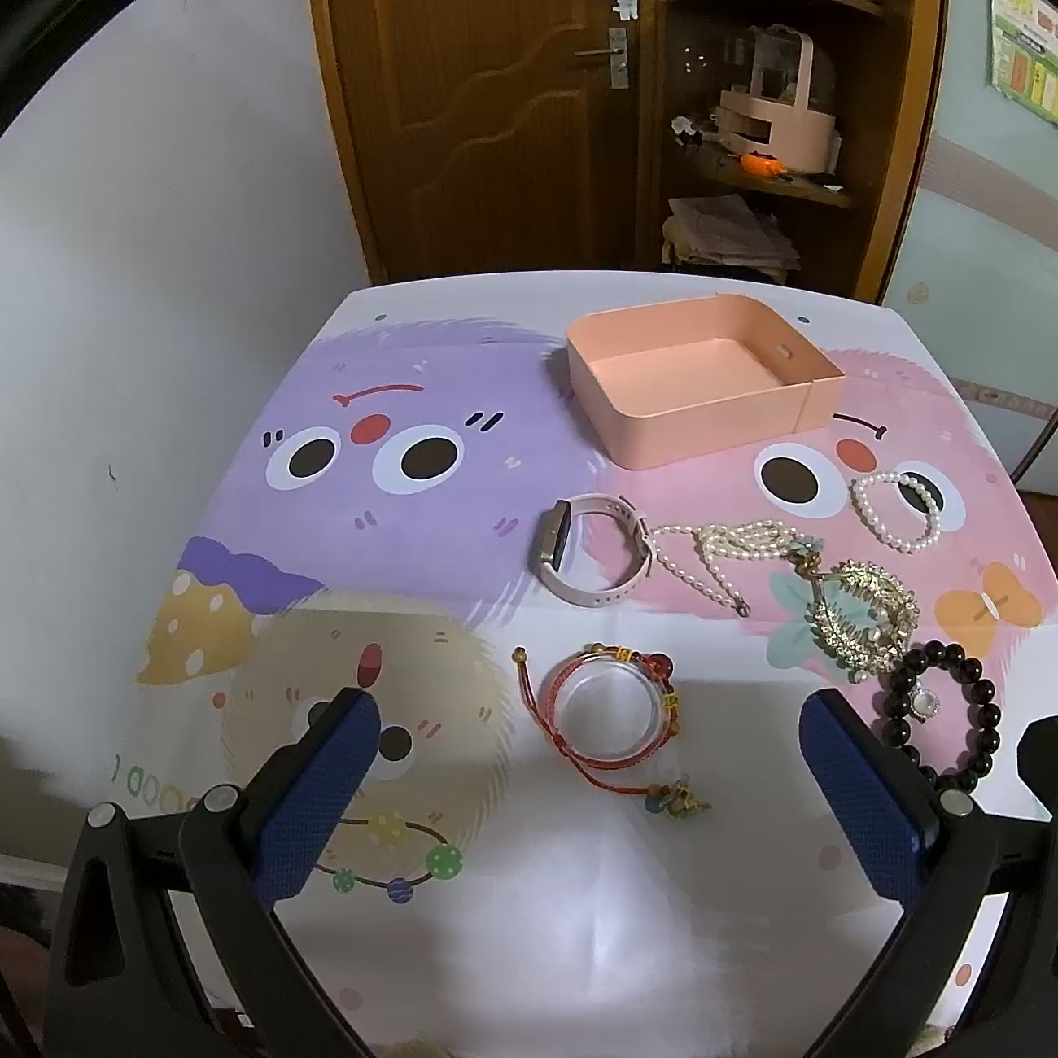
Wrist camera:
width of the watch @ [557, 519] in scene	6.3 cm
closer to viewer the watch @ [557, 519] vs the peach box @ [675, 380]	the watch
